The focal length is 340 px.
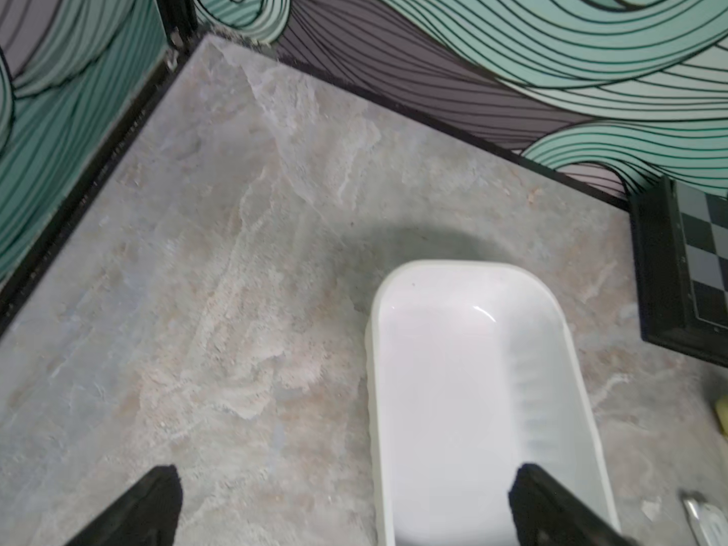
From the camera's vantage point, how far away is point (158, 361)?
0.253 meters

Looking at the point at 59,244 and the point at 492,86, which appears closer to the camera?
the point at 59,244

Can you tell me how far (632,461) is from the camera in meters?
0.315

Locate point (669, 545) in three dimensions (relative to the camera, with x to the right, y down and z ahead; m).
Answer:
(0.257, 0.216, 0.295)

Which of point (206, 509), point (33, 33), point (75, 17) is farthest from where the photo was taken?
point (75, 17)

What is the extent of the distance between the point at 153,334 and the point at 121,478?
0.096 m

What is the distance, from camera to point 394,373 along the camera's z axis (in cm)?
29.2

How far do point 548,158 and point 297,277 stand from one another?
0.362m

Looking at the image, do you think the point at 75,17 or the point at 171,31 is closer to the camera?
the point at 75,17

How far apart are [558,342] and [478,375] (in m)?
0.070

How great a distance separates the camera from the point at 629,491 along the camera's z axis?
0.304 m

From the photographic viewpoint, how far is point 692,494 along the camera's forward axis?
0.318 metres

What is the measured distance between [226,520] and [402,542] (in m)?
0.130

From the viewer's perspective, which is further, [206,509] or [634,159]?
[634,159]

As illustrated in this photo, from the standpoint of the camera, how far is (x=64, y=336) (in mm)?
245

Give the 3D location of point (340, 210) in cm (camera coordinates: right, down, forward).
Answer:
(-2.5, -5.8, 34.3)

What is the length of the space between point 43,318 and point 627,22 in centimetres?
58.0

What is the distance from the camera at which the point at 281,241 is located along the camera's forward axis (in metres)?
0.315

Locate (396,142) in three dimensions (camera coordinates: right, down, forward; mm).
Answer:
(36, -140, 398)

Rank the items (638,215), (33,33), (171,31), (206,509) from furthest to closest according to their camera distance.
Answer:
(638,215) → (171,31) → (33,33) → (206,509)

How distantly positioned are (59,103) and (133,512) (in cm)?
37.0

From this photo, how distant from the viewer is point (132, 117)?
0.339 meters

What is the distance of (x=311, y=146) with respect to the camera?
14.41 inches
